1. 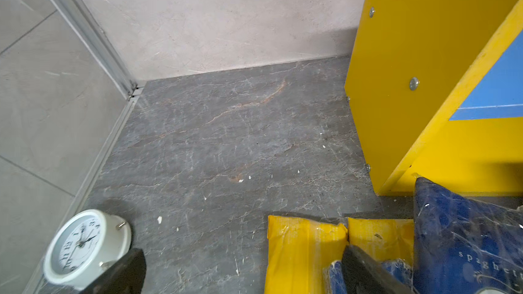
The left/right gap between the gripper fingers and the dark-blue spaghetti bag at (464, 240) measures 17 centimetres to the right.
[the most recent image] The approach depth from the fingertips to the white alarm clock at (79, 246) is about 12 centimetres.
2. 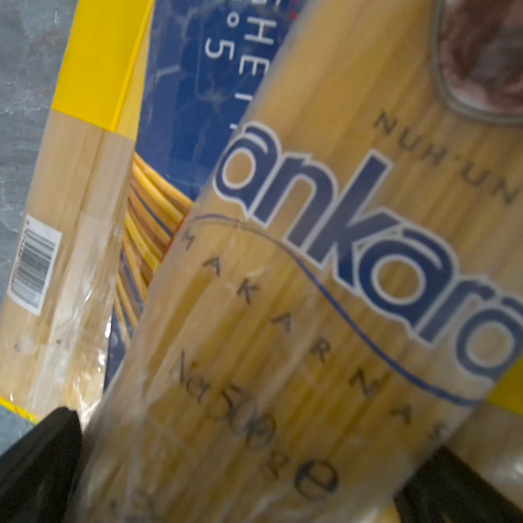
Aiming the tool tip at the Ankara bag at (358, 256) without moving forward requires 3 centimetres to the right and 6 centimetres up.
